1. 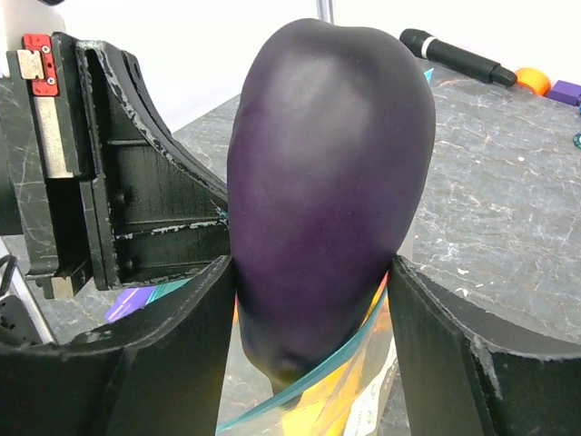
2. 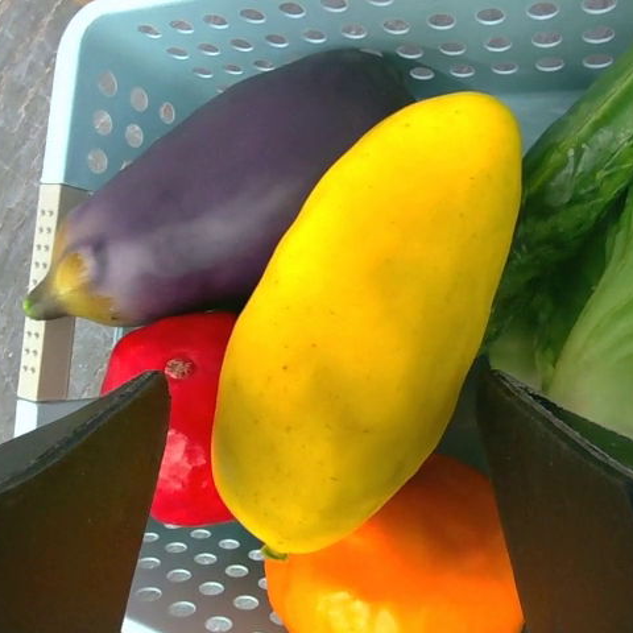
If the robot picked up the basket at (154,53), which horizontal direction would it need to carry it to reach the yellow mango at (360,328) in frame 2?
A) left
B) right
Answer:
B
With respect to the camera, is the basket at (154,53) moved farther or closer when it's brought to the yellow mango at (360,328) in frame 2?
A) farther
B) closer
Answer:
B
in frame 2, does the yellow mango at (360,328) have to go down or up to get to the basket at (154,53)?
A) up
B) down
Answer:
A
